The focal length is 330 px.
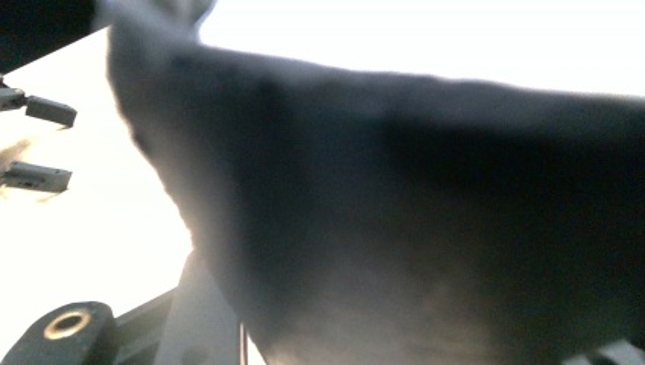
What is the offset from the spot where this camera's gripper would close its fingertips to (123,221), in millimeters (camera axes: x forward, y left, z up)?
(155, 170, -25)

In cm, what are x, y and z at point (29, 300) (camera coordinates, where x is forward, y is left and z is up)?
(22.9, 20.4, -8.3)

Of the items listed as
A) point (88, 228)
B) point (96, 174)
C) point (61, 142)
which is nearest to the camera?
point (88, 228)

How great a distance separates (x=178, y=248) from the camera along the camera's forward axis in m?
0.249

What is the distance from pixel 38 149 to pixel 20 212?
82mm

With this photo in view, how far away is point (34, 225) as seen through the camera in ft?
0.883

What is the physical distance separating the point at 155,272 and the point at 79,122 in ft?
0.739

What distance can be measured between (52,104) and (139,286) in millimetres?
235

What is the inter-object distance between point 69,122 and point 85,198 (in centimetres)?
11.9

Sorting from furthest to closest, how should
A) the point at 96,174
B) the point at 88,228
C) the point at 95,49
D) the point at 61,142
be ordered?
the point at 95,49 > the point at 61,142 > the point at 96,174 > the point at 88,228

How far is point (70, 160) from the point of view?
0.317 meters

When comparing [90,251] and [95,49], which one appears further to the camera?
[95,49]

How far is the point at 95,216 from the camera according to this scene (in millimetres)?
272

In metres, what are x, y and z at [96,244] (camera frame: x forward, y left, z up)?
(0.255, 0.175, -0.048)

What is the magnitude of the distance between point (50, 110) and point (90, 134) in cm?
4.3

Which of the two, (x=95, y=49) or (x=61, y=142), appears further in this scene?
(x=95, y=49)

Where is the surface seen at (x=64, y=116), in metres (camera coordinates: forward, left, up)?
(0.344, 0.270, 0.069)

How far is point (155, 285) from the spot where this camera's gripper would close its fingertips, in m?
0.184

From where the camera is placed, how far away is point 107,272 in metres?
0.238

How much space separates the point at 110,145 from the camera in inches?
12.95

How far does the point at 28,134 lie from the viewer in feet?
1.135

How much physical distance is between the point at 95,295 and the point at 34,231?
0.092 meters

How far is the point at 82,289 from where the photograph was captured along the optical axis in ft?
0.760

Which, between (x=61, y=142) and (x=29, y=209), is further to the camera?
(x=61, y=142)

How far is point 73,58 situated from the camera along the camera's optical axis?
0.441 m

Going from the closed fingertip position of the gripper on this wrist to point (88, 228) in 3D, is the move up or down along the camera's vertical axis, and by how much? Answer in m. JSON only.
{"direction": "down", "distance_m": 0.031}
